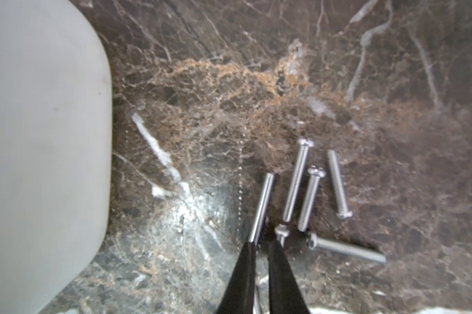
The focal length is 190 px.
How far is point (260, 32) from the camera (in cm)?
9.6
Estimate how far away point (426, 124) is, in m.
0.098
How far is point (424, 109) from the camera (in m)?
0.097
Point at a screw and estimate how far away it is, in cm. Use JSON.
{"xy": [305, 143], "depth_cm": 9.5}
